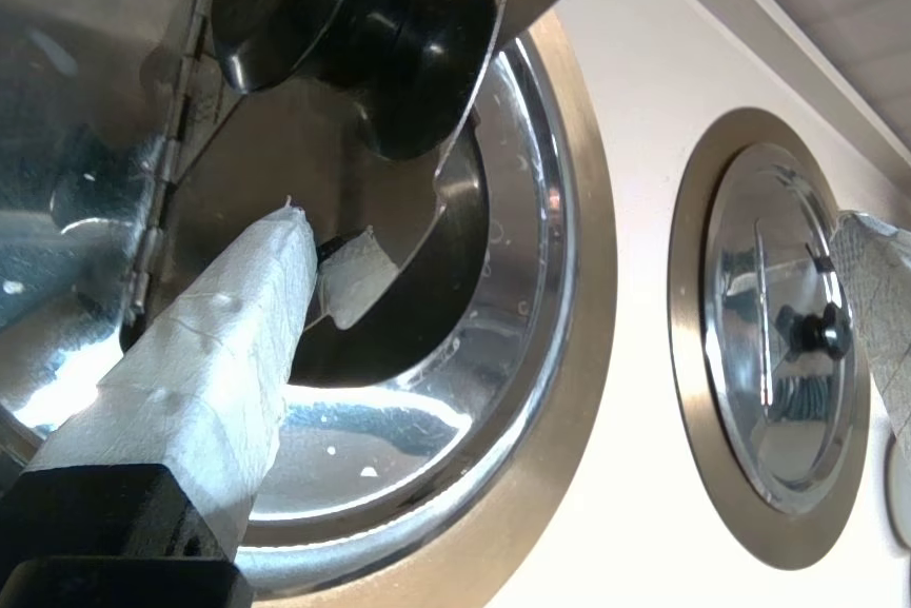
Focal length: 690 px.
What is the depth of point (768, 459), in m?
0.405
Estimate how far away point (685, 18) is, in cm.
43.3
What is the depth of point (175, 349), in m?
0.096
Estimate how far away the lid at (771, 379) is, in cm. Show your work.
Real size ≈ 28.8 cm
Edge pixels: (720, 119), (808, 564)
Size in pixels = √((808 - 720)² + (564 - 119)²) = 454 px
Depth = focal length × real size / size in pixels = 690 × 28.8 / 454 = 43.8 cm
